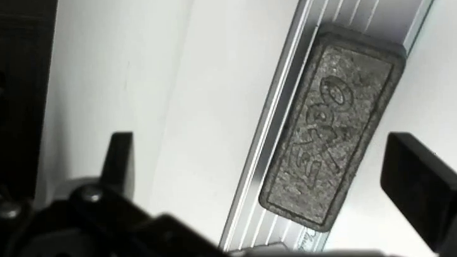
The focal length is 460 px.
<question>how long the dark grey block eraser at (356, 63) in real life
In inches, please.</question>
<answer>4.8 in</answer>
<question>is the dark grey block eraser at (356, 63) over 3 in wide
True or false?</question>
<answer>False</answer>
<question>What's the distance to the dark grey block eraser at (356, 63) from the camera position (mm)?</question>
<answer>256 mm</answer>
